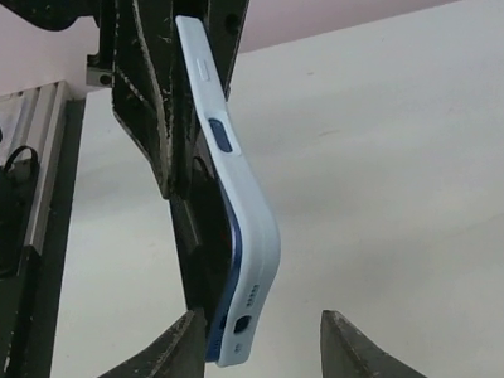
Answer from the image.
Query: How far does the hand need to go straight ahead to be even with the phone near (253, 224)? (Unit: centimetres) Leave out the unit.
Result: 2.0
